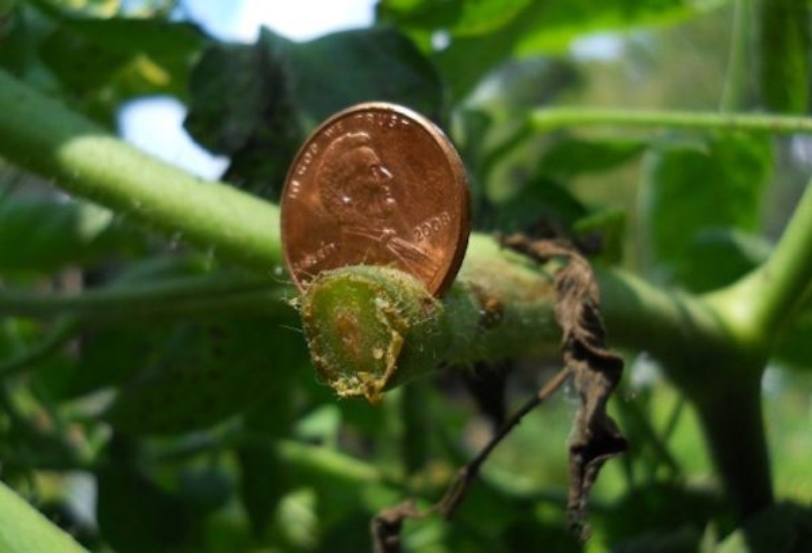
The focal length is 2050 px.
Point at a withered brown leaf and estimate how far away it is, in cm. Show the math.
Pixel: (581, 369)
Opposite edges: (565, 242), (586, 534)
Size in pixels = √((586 - 565)² + (534 - 242)²) = 293 px
Real size ≈ 3.1 cm
Distance = focal length · real size / size in pixels = 2050 · 3.1 / 293 = 21.7 cm
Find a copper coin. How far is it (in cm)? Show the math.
Pixel: (376, 198)
Opposite edges: (282, 195), (468, 200)
Size in pixels = √((468 - 282)² + (200 - 195)²) = 186 px
Real size ≈ 1.7 cm
Distance = focal length · real size / size in pixels = 2050 · 1.7 / 186 = 18.7 cm
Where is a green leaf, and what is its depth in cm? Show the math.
Pixel: (297, 93)
Opposite edges: (186, 126), (424, 58)
Size in pixels = √((424 - 186)² + (126 - 58)²) = 248 px
Real size ≈ 3.2 cm
Distance = focal length · real size / size in pixels = 2050 · 3.2 / 248 = 26.5 cm
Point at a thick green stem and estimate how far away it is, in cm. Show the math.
Pixel: (477, 319)
Opposite edges: (306, 323), (712, 315)
Size in pixels = √((712 - 306)² + (323 - 315)²) = 406 px
Real size ≈ 4.0 cm
Distance = focal length · real size / size in pixels = 2050 · 4.0 / 406 = 20.2 cm
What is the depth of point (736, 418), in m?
0.269
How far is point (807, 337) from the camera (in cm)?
34.4
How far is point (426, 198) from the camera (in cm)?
18.8
